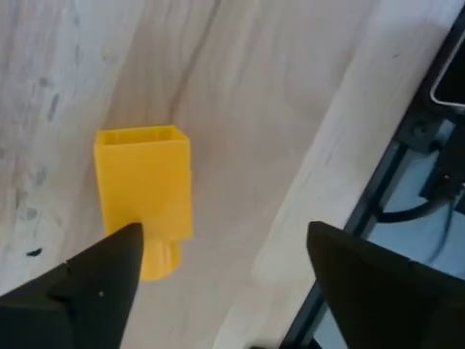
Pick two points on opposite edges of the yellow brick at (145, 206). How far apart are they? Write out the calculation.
Actual size ~ 5.7 cm
Edge pixels: (140, 127), (151, 280)
Apparent size = sqrt((151 - 140)**2 + (280 - 127)**2) = 153 px
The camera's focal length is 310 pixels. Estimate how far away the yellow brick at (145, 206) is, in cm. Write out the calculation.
Depth = focal length * actual size / apparent size = 310 * 5.7 / 153 = 11.5 cm
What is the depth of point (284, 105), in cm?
14.1
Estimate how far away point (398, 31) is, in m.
0.144
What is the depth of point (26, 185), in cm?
12.6
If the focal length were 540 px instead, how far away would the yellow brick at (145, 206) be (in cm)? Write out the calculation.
Depth = focal length * actual size / apparent size = 540 * 5.7 / 153 = 20.1 cm
